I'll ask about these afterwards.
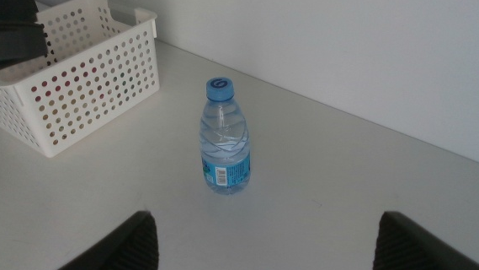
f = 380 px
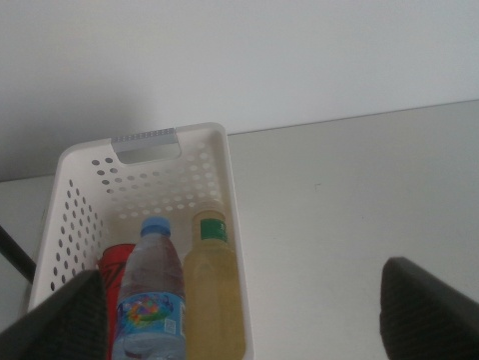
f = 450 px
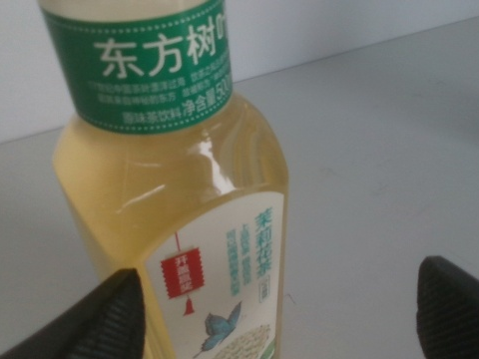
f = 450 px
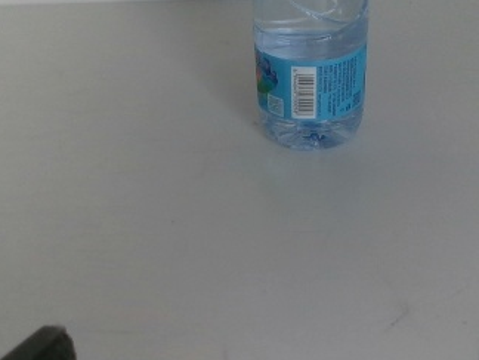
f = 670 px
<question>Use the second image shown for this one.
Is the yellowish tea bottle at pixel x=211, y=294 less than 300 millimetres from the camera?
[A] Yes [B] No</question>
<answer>B</answer>
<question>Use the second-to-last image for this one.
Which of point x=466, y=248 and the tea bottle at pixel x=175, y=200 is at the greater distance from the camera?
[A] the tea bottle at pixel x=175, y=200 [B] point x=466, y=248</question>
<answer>B</answer>
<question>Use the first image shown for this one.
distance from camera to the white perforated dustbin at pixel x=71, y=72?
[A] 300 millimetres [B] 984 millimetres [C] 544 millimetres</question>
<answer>C</answer>
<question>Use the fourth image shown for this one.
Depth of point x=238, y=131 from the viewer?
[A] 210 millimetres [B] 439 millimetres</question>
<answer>B</answer>
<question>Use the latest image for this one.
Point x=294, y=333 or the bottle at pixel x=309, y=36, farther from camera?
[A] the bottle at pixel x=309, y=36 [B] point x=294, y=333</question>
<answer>A</answer>
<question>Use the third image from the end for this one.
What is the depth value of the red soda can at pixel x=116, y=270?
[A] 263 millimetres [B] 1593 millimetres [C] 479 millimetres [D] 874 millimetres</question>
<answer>C</answer>
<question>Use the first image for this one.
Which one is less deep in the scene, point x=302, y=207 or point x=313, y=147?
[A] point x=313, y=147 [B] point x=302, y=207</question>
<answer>B</answer>
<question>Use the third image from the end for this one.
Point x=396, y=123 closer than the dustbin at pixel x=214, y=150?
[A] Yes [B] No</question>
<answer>B</answer>
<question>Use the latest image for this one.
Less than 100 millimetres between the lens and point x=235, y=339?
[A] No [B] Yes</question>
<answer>A</answer>
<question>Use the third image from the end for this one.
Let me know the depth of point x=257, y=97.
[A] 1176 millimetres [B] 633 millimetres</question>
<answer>B</answer>
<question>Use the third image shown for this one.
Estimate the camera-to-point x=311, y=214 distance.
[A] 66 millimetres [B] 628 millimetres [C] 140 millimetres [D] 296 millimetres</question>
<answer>D</answer>
